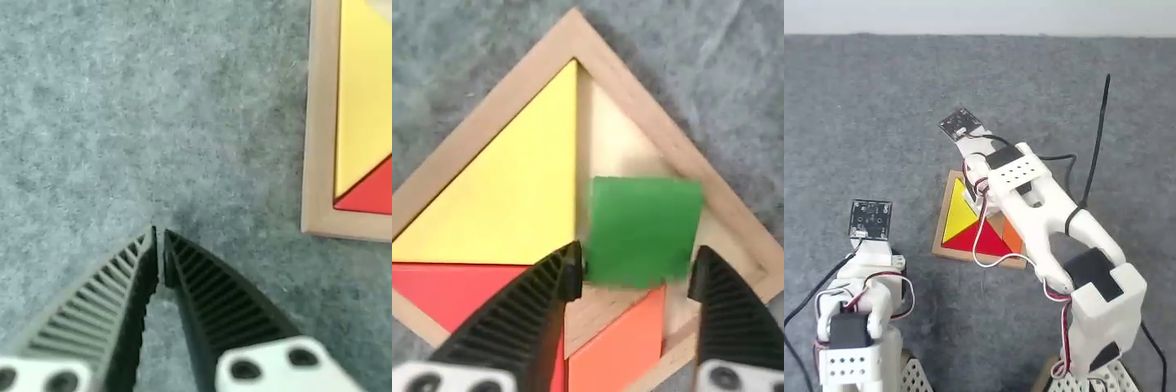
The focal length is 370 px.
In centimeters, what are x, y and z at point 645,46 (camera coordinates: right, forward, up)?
(1.9, 12.5, 5.1)

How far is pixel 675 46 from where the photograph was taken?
0.410ft

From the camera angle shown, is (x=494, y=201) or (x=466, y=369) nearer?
(x=466, y=369)

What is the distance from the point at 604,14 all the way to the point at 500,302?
9.6cm

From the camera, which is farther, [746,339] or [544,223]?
[544,223]

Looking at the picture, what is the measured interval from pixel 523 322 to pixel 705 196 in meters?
0.076

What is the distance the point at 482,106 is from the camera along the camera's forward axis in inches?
4.97

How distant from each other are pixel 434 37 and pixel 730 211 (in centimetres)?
11.8

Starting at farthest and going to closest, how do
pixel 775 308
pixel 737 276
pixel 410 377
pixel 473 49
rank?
pixel 775 308, pixel 473 49, pixel 737 276, pixel 410 377

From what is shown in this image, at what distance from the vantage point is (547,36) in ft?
0.391

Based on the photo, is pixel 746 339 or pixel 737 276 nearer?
pixel 746 339

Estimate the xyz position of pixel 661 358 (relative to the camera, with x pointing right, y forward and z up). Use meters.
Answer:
(0.029, 0.145, -0.064)

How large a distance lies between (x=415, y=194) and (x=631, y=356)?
10.0 centimetres

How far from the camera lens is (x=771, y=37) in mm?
123

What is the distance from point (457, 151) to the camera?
0.428 ft

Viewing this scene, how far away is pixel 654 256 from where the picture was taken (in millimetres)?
120

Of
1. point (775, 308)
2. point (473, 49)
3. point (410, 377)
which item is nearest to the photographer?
point (410, 377)

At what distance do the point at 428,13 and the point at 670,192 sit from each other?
0.099 m

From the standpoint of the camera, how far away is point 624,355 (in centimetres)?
14.4

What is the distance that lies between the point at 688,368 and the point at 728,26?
0.444 feet

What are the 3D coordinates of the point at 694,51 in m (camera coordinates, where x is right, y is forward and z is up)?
(0.036, 0.125, 0.049)

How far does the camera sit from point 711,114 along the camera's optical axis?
130mm

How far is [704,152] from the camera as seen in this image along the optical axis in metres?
0.134
